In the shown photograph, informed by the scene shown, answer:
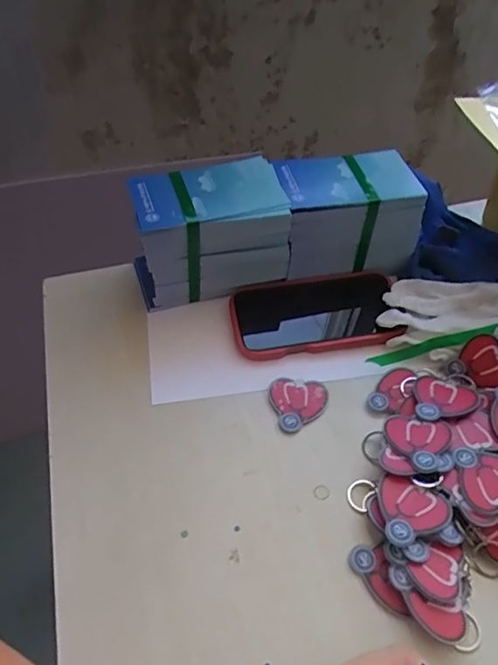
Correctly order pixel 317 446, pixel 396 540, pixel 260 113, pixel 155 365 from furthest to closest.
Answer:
pixel 260 113 > pixel 155 365 > pixel 317 446 > pixel 396 540

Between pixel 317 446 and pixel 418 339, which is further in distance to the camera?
pixel 418 339

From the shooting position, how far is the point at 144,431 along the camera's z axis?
16.63 inches

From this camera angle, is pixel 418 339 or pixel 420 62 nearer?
pixel 418 339

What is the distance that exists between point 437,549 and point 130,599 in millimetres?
216

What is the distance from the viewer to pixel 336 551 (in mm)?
357

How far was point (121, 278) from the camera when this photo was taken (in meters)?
0.523

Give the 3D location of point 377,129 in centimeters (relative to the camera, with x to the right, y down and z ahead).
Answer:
(28.8, -45.4, 110.4)

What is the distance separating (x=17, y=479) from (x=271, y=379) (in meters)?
0.823

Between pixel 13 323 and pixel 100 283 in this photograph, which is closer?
pixel 100 283

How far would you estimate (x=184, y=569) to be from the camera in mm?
351

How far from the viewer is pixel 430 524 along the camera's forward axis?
1.156 ft

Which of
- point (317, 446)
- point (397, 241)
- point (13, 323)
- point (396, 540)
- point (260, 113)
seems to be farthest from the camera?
point (13, 323)

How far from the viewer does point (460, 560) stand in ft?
1.134

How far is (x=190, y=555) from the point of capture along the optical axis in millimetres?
357

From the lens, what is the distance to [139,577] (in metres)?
0.346

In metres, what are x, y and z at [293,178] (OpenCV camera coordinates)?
(0.045, -0.155, 0.500)

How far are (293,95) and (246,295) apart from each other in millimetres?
629

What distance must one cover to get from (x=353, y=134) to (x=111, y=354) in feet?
2.787

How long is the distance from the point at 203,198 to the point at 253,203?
48 mm

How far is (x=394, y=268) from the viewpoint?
0.540m

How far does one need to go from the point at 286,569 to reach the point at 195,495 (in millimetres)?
86

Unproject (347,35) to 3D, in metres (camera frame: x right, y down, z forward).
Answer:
(0.185, -0.557, 0.928)
